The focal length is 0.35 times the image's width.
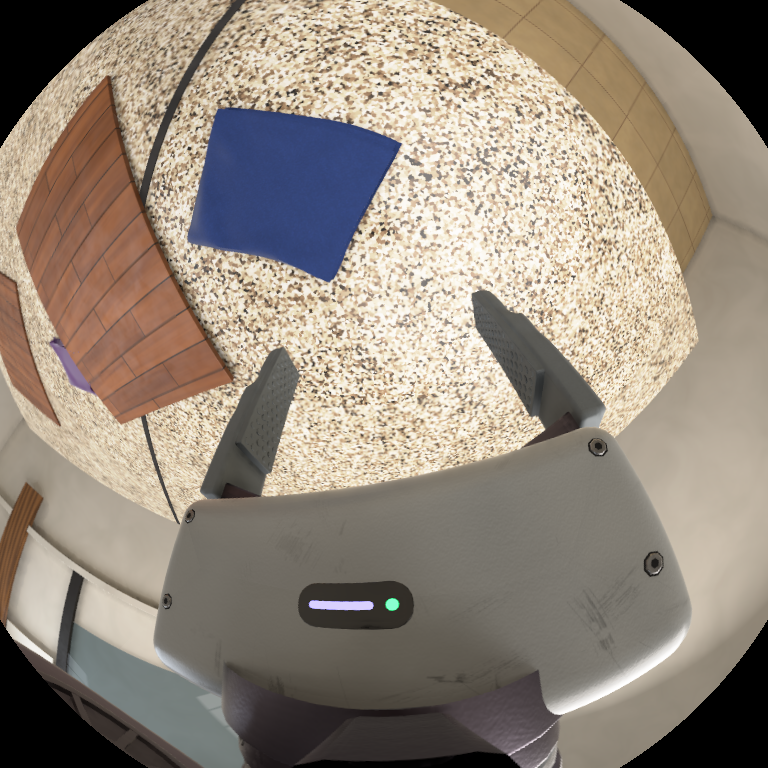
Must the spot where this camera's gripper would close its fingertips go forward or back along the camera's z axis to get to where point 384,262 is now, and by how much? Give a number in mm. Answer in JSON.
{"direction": "forward", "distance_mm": 135}

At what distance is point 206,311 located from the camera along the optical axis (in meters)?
0.30

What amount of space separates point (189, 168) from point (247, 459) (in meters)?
0.33

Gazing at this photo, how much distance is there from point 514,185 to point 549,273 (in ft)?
0.40

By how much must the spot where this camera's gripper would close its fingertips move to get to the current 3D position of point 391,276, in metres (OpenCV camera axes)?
(0.011, -0.095, 0.146)

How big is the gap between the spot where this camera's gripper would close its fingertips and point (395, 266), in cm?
17.4

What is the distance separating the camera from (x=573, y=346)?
35.3cm

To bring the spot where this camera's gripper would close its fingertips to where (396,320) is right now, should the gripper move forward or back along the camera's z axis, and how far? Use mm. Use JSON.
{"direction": "forward", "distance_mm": 181}

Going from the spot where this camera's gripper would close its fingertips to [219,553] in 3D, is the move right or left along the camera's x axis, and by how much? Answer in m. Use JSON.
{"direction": "left", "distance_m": 0.033}

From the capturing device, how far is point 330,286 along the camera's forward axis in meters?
0.29

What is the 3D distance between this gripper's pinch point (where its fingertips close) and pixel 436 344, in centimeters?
21.8

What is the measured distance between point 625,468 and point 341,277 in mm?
302

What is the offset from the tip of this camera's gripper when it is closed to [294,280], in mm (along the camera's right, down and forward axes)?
(-100, -93, 142)

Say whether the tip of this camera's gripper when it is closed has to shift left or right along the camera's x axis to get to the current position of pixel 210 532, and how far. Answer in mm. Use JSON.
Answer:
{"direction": "left", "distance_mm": 38}

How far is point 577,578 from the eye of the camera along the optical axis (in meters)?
0.03

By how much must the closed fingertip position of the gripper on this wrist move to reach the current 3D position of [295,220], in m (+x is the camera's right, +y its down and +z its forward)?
(-0.090, -0.146, 0.095)

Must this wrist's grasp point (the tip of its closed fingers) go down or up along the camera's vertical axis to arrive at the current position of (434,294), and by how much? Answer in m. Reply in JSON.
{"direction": "up", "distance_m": 0.079}

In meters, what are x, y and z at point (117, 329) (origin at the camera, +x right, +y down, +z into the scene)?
(-0.424, -0.087, 0.277)

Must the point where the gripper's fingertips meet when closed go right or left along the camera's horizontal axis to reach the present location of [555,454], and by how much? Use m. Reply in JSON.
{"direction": "right", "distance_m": 0.034}

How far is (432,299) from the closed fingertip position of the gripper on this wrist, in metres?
0.19
